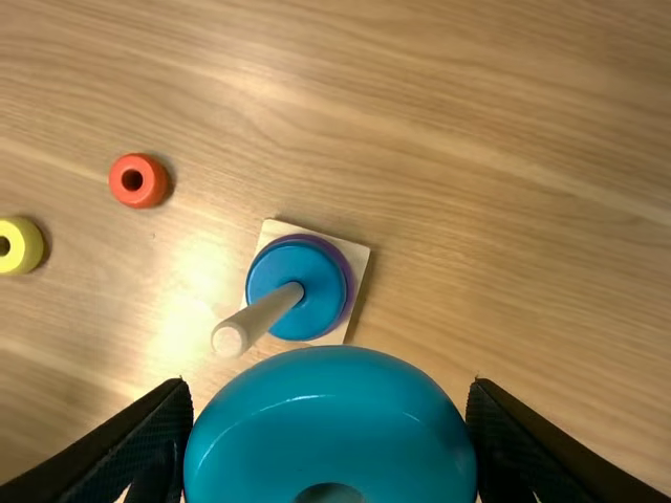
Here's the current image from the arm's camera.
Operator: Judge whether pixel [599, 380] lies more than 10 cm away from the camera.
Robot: yes
